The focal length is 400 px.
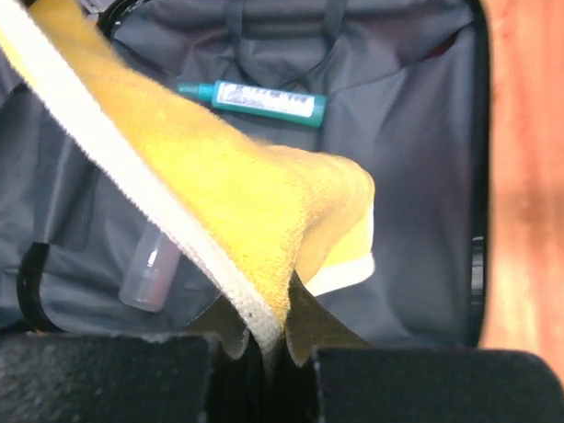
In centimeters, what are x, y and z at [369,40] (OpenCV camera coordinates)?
(10.0, -19.7, 45.8)

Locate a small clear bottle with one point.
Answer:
[149, 277]

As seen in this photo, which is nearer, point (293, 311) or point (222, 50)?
point (293, 311)

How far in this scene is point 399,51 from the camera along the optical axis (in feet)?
1.49

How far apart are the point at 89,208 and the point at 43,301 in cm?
11.1

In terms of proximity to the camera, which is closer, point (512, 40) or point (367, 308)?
point (367, 308)

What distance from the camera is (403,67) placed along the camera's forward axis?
45.2 centimetres

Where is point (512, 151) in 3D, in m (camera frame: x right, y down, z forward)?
(0.249, -0.065, 0.433)

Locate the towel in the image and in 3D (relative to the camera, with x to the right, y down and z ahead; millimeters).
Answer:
(242, 191), at (-10, -5, 103)

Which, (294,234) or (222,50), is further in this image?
(222,50)

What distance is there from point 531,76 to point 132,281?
0.50 meters

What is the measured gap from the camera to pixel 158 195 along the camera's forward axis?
8.6 cm

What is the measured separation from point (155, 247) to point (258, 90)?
0.22 metres

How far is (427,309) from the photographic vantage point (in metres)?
0.36

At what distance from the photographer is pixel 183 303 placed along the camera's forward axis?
0.43 metres

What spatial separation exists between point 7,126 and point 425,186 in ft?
1.42

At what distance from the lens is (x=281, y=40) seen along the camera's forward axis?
485 millimetres

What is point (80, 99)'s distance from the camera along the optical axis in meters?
0.09

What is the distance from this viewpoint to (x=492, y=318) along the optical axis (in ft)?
1.28
